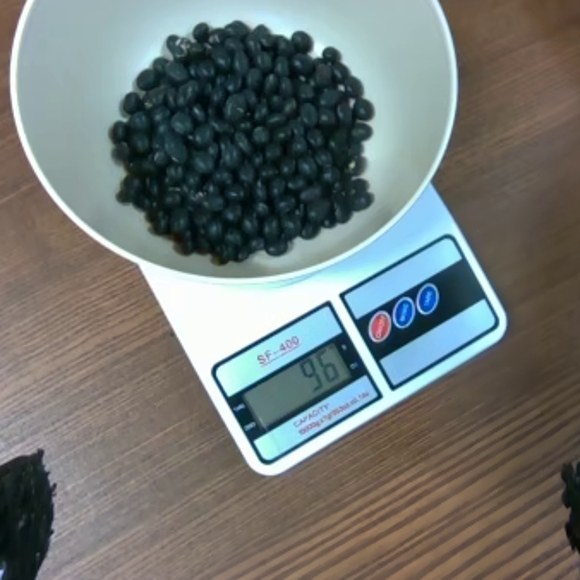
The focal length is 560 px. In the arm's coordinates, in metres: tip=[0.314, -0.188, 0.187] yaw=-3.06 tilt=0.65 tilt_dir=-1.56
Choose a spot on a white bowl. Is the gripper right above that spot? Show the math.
White bowl: at (93, 28)
Going straight down, the gripper lands at: (300, 430)
Offset right in the picture ≈ -0.093 m
Offset up in the picture ≈ 0.172 m
Picture right, in the arm's axes = (cos(yaw), sin(yaw)) = (cos(-3.06), sin(-3.06)) = (-0.997, -0.082)
Picture up, in the arm's axes = (-sin(yaw), cos(yaw)) = (0.082, -0.997)
Move = offset right · picture right + offset up · picture up = -0.093 · (-0.997, -0.082) + 0.172 · (0.082, -0.997) = (0.107, -0.164) m
Goal = tip + move = (0.314, -0.188) + (0.107, -0.164) = (0.421, -0.352) m
Distance to move = √(0.107² + (-0.164)²) = 0.196 m
Lined up (within 0.02 m)? 0.196 ≥ 0.02, so no
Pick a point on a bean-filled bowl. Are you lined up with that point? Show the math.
Bean-filled bowl: at (230, 172)
Going straight down, the gripper lands at: (300, 430)
Offset right in the picture ≈ -0.035 m
Offset up in the picture ≈ 0.117 m
Picture right, in the arm's axes = (cos(yaw), sin(yaw)) = (cos(-3.06), sin(-3.06)) = (-0.997, -0.082)
Picture up, in the arm's axes = (-sin(yaw), cos(yaw)) = (0.082, -0.997)
Move = offset right · picture right + offset up · picture up = -0.035 · (-0.997, -0.082) + 0.117 · (0.082, -0.997) = (0.044, -0.114) m
Goal = tip + move = (0.314, -0.188) + (0.044, -0.114) = (0.358, -0.302) m
Distance to move = √(0.044² + (-0.114)²) = 0.122 m
Lined up (within 0.02 m)? 0.122 ≥ 0.02, so no
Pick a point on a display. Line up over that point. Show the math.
Display: at (318, 374)
Going straight down, the gripper lands at: (300, 430)
Offset right in the picture ≈ 0.009 m
Offset up in the picture ≈ 0.027 m
Picture right, in the arm's axes = (cos(yaw), sin(yaw)) = (cos(-3.06), sin(-3.06)) = (-0.997, -0.082)
Picture up, in the arm's axes = (-sin(yaw), cos(yaw)) = (0.082, -0.997)
Move = offset right · picture right + offset up · picture up = 0.009 · (-0.997, -0.082) + 0.027 · (0.082, -0.997) = (-0.007, -0.028) m
Goal = tip + move = (0.314, -0.188) + (-0.007, -0.028) = (0.307, -0.216) m
Distance to move = √((-0.007)² + (-0.028)²) = 0.029 m
Already lined up (within 0.02 m)? 0.029 ≥ 0.02, so no
